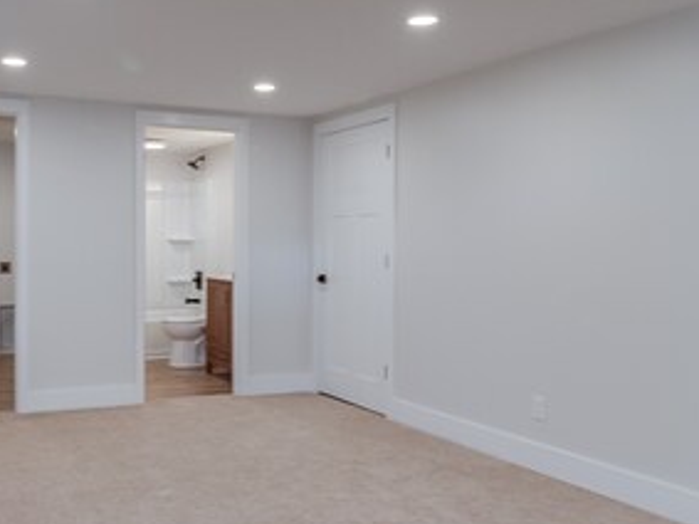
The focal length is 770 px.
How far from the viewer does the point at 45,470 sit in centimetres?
401

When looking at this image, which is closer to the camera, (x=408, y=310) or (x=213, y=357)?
(x=408, y=310)

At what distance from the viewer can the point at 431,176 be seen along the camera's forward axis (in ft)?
17.3

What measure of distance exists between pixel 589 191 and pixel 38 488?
127 inches

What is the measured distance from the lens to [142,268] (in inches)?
228

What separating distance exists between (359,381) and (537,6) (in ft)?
10.8

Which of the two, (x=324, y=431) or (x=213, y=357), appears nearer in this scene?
(x=324, y=431)

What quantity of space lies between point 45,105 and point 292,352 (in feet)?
9.26

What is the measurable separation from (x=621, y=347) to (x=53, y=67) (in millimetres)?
3561

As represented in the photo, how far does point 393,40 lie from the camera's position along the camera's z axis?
13.6 ft

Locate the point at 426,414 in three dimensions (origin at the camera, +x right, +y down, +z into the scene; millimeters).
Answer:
(484, 1017, 5293)

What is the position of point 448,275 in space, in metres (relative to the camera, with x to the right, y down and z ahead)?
(0.61, 0.09, 5.13)

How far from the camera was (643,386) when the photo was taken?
12.9 feet

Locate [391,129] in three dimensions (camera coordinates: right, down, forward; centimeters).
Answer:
(28, -96, 566)

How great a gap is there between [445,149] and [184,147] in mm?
3892

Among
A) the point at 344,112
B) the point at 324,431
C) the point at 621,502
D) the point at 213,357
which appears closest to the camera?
the point at 621,502

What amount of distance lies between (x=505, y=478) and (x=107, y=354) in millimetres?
3013

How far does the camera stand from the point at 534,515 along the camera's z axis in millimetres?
3749

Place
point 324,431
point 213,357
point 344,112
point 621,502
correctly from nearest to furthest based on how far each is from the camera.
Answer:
point 621,502 < point 324,431 < point 344,112 < point 213,357

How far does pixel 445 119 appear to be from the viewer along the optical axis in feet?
17.0

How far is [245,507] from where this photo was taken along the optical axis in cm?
363

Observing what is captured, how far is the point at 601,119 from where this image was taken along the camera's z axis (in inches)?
163

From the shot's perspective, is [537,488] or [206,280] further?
[206,280]
